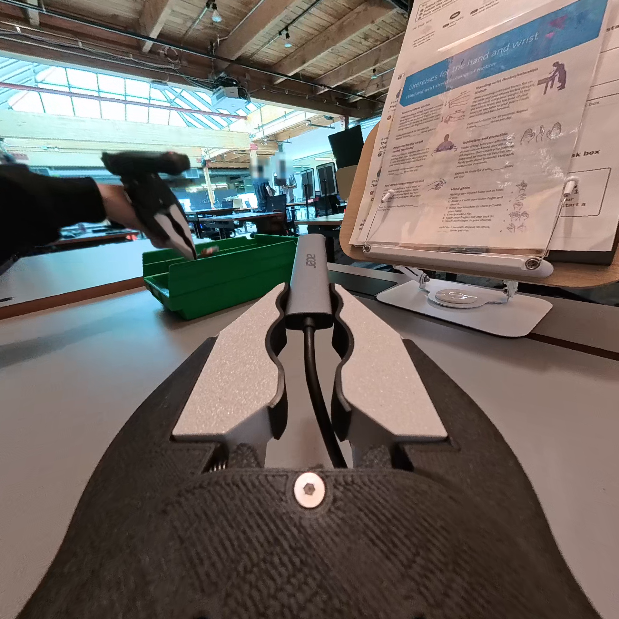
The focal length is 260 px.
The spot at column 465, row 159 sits 12.8 inches from the camera.
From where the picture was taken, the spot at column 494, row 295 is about 17.0 inches away.
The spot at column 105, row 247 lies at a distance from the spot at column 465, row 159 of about 66.7 inches.
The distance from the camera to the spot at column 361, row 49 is 196.3 inches.
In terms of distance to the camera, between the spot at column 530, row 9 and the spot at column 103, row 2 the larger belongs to the spot at column 103, row 2.
